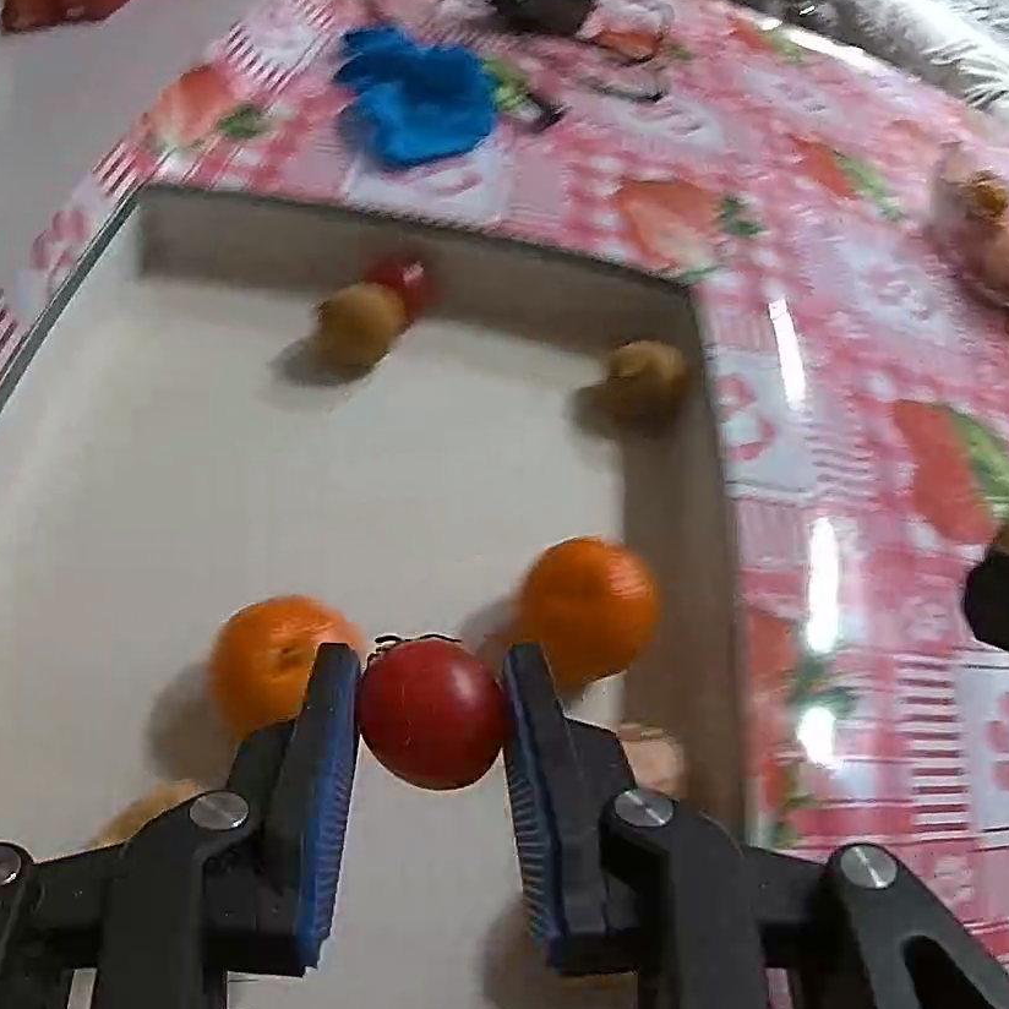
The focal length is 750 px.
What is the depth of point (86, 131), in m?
1.306
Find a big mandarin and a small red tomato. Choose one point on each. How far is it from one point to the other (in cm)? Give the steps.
Big mandarin: at (263, 650), depth ≈ 15.7 cm
Small red tomato: at (427, 701), depth ≈ 10.9 cm
Gap in the image plane ≈ 3.5 cm
Depth gap = 15.7 - 10.9 = 4.8 cm
Straight-line distance = √(gap in the image plane² + depth gap²) = √(3.5² + 4.8²) = 5.9 cm
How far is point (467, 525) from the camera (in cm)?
22.1
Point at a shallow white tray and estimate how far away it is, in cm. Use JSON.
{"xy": [169, 468], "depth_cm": 22.1}
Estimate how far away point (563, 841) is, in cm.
7.5
